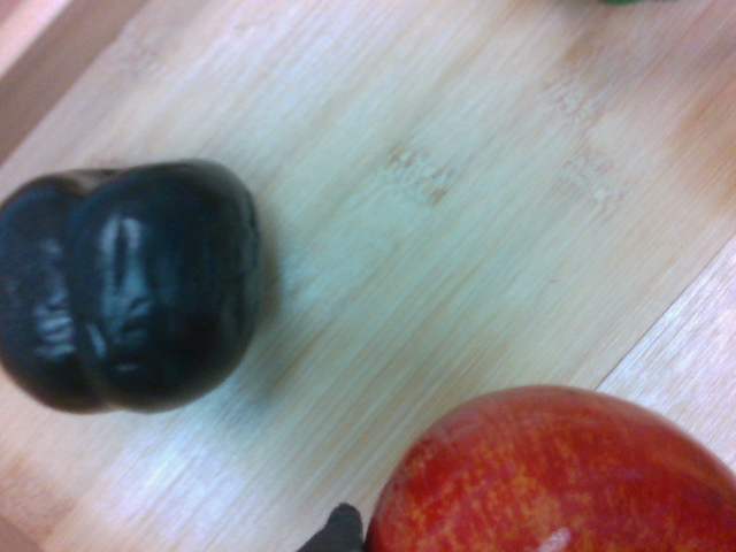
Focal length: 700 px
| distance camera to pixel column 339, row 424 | 19.7 cm |
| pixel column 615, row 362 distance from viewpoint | 20.1 cm |
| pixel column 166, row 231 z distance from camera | 14.7 cm |
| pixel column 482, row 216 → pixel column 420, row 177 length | 2.1 cm |
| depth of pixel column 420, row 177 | 19.8 cm |
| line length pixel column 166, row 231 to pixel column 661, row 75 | 14.6 cm |
